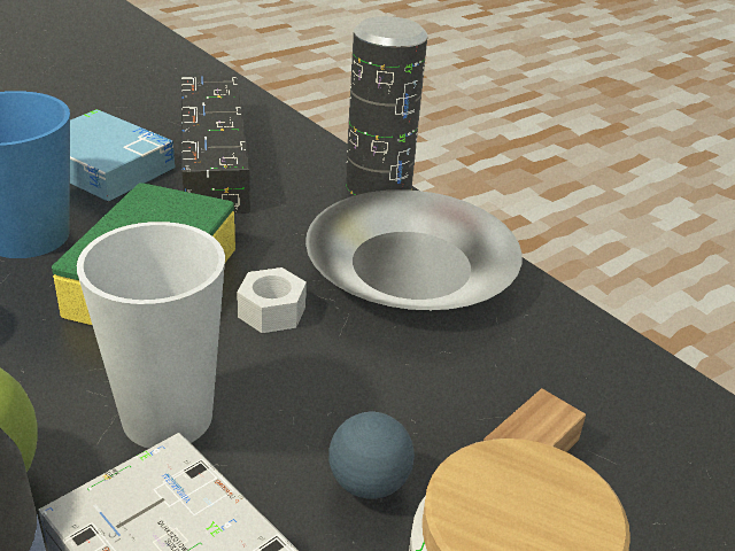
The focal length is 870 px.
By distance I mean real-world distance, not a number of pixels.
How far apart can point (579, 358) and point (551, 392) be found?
1.53 inches

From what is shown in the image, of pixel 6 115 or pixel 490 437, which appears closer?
pixel 490 437

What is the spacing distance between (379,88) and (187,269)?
0.233 m

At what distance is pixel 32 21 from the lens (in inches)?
37.46

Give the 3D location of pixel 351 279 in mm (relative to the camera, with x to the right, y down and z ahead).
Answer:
(-10, 3, 578)

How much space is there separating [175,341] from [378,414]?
0.106 meters

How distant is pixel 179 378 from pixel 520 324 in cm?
23.7

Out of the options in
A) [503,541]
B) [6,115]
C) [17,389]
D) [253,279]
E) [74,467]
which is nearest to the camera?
[503,541]

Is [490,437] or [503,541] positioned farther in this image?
[490,437]

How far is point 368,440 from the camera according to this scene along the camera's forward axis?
0.417 meters

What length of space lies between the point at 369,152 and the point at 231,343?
7.74 inches

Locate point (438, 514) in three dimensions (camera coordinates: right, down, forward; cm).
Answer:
(2.5, 8.6, 31.1)

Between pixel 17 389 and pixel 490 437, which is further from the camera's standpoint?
pixel 490 437

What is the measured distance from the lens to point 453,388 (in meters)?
0.510

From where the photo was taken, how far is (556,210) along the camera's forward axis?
2.277m

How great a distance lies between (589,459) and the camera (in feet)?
1.545

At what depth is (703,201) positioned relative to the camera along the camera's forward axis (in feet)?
7.764

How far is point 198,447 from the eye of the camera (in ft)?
1.512

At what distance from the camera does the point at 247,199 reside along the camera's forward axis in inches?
25.50

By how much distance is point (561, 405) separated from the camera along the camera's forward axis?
47.4 centimetres

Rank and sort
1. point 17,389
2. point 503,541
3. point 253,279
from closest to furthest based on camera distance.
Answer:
1. point 503,541
2. point 17,389
3. point 253,279

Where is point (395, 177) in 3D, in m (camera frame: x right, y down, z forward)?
(0.021, -0.075, 0.660)

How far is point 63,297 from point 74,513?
0.221m
